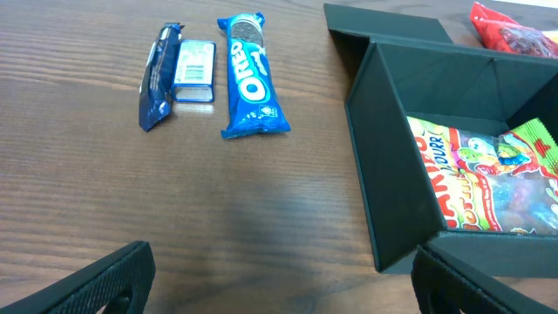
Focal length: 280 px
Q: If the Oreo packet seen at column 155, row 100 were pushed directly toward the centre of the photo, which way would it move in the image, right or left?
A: Right.
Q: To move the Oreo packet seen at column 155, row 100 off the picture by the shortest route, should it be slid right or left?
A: Left.
